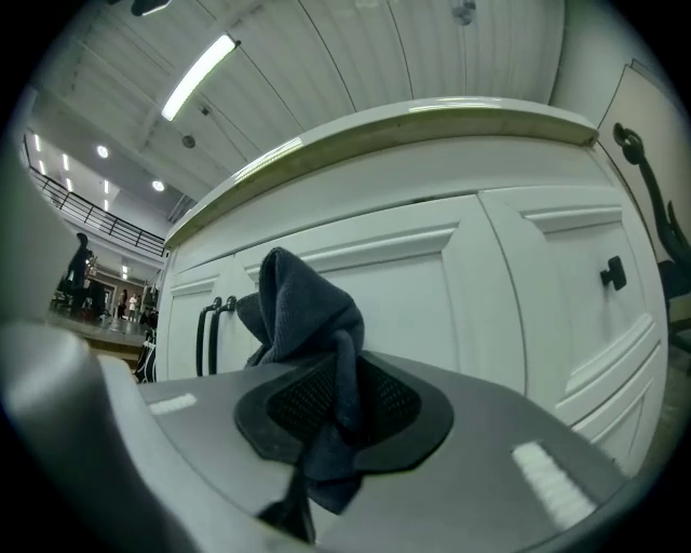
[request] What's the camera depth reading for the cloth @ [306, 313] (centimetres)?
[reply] 10.2 centimeters
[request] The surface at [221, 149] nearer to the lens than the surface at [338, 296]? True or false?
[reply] false
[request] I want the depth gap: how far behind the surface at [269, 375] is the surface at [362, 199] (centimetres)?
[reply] 8.9 centimeters
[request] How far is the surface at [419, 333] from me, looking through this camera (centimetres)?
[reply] 10.5 centimeters
